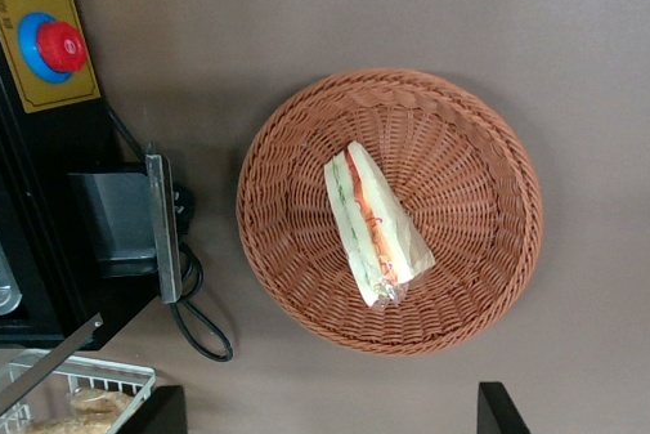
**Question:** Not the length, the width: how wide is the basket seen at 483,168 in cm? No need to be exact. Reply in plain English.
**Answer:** It's about 29 cm across.

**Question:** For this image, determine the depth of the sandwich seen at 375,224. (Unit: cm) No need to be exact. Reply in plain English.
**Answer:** About 44 cm from the camera.

